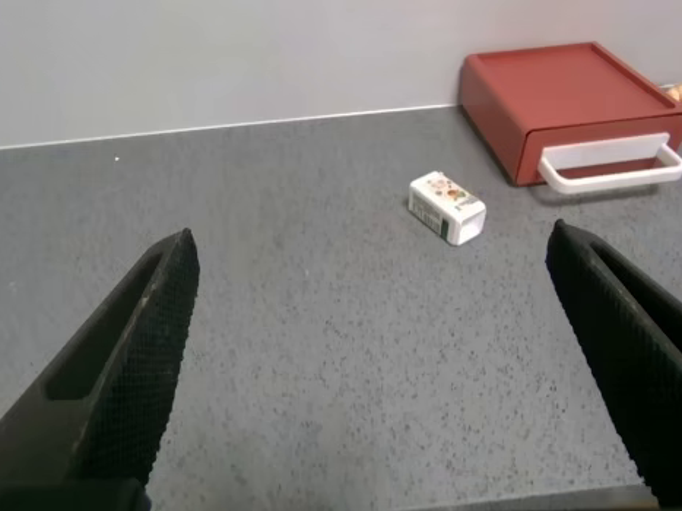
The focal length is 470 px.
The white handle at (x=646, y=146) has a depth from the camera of 21.1 in.
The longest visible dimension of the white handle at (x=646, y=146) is 6.1 in.
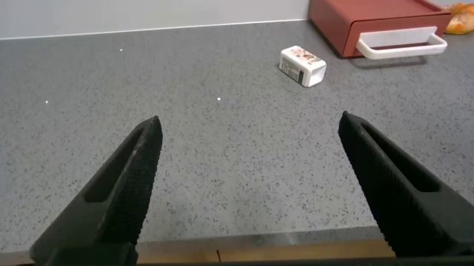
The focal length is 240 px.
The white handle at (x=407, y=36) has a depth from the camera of 18.1 in.
